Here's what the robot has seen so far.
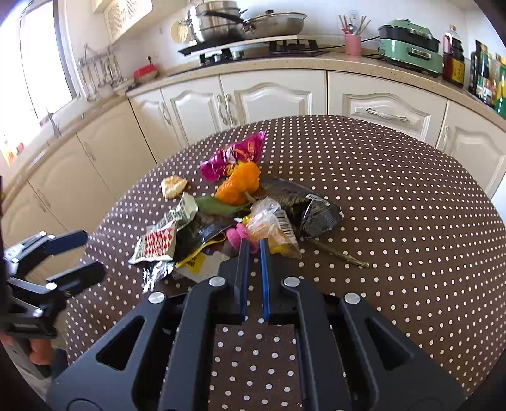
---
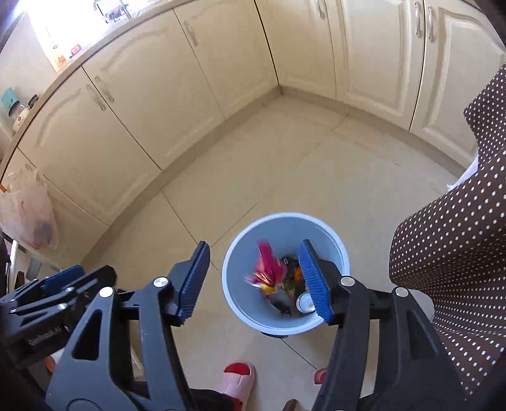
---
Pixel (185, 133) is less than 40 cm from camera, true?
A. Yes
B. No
B.
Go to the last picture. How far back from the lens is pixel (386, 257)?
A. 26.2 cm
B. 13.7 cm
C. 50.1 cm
C.
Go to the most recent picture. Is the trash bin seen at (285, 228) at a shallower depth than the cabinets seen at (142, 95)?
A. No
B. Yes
B.
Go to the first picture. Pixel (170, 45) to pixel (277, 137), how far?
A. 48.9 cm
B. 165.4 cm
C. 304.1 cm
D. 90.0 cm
B.
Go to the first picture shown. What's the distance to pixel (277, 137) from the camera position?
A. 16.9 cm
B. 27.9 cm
B.
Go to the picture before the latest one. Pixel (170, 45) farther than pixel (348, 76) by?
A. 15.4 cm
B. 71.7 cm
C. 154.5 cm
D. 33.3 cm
B.
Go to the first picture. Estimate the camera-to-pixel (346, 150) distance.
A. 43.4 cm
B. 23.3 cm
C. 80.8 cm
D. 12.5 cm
B.
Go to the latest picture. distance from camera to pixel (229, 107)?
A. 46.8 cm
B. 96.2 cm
B.
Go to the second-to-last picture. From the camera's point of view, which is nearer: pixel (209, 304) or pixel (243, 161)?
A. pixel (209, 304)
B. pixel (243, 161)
A.
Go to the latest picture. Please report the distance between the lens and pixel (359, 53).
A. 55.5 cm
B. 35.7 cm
A.
